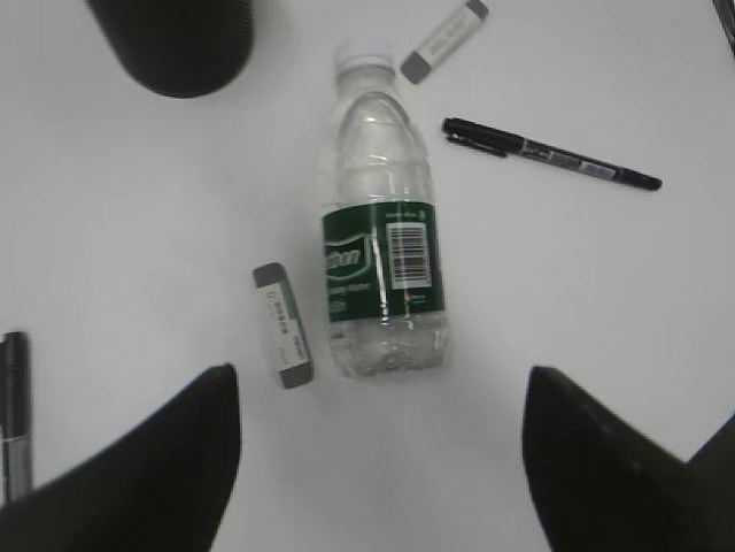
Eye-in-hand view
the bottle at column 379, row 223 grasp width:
5 centimeters
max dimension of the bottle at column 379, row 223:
17 centimeters
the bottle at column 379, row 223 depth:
26 centimeters
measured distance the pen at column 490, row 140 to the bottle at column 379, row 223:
11 centimeters
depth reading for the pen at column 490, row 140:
33 centimeters
